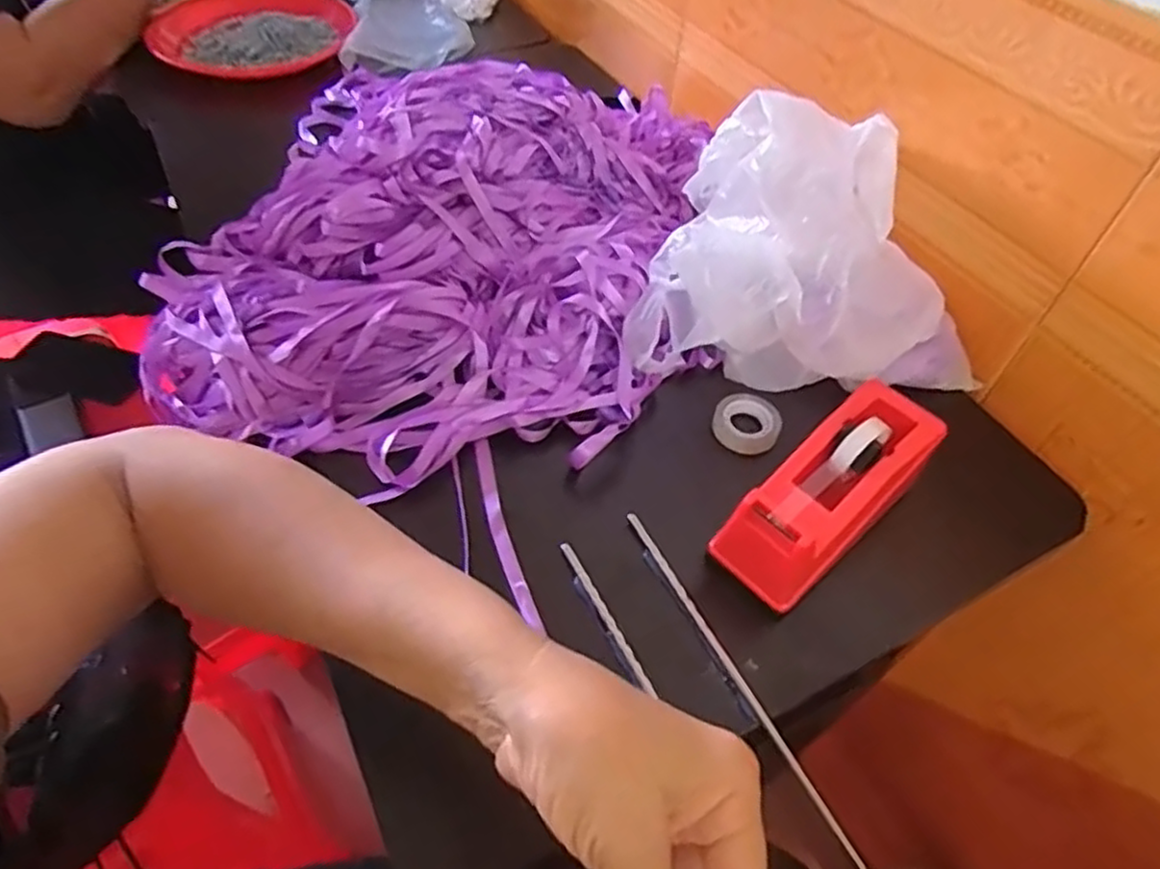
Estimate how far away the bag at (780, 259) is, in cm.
47.7
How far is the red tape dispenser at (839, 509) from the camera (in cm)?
45.5
